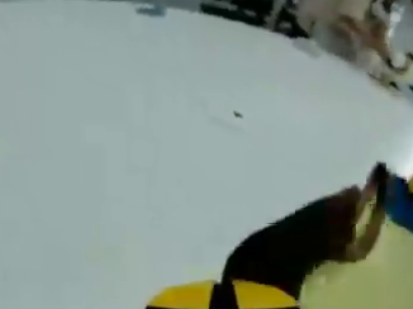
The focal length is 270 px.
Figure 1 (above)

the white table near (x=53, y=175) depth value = 0.159 m
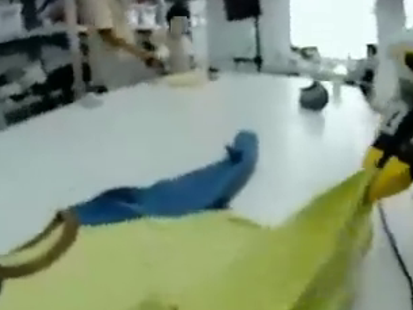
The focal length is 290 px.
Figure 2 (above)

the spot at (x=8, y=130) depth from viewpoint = 0.867 m
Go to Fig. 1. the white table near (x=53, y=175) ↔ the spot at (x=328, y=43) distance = 1.516 m
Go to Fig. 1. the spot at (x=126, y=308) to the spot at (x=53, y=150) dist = 0.124 m
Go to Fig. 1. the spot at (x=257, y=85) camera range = 0.407 m
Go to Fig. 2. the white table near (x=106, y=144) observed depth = 0.621 m
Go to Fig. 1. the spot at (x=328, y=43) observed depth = 1.298 m
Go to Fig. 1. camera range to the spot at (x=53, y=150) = 0.175 m
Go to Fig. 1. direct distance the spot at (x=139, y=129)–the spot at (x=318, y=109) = 0.324 m
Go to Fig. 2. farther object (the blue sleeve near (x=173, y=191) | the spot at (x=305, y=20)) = The spot at (x=305, y=20)
